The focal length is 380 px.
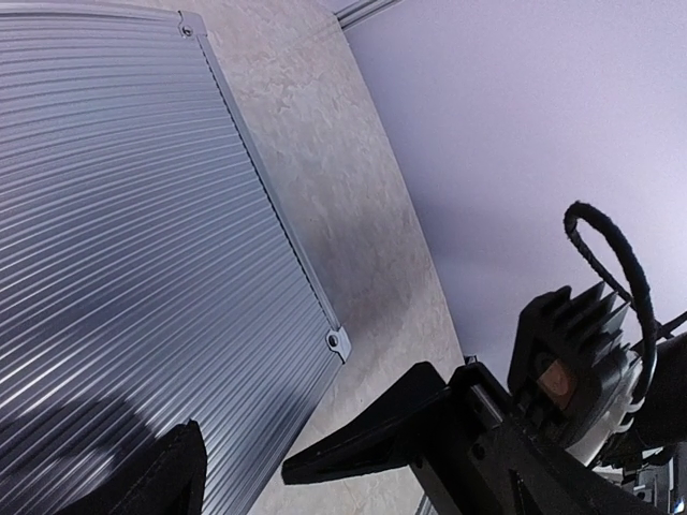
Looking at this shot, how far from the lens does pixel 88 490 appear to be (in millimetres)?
75

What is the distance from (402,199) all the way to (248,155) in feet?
1.442

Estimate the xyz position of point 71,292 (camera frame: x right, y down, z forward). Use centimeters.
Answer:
(-8.0, 1.0, 9.1)

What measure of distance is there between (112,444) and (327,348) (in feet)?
0.378

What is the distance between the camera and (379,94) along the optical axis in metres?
0.694

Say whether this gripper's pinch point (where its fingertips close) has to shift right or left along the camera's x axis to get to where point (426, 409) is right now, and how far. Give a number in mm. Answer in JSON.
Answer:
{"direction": "right", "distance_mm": 34}

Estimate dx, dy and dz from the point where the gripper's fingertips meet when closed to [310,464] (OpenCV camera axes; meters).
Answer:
(-0.015, 0.032, 0.042)

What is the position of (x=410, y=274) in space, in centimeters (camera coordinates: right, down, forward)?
(9.1, 2.2, 51.9)

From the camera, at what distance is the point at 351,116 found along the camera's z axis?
1.659 feet

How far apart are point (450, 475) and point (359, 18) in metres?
0.779

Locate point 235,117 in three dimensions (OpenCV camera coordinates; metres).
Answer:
(-0.054, -0.069, 0.173)

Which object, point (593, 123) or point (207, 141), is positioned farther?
point (593, 123)

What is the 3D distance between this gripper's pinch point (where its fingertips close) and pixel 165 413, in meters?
0.059

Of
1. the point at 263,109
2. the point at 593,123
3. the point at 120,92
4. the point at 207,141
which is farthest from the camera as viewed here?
the point at 593,123

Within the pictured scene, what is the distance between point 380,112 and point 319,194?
419 millimetres

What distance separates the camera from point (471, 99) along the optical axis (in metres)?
0.621

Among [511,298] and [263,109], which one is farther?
[511,298]

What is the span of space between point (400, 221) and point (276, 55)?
0.292m

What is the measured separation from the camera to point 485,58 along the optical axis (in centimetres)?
59.4

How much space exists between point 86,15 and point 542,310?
19.4 cm

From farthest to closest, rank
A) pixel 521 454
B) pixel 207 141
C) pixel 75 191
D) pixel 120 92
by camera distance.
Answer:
pixel 207 141 → pixel 120 92 → pixel 75 191 → pixel 521 454

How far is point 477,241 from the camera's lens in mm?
667

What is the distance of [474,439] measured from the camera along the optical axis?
0.143m

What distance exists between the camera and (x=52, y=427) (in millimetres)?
74

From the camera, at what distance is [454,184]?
667 millimetres

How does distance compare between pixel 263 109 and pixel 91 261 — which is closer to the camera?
pixel 91 261

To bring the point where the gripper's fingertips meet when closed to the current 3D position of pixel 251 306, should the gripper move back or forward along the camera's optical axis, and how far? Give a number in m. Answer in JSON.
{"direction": "forward", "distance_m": 0.057}
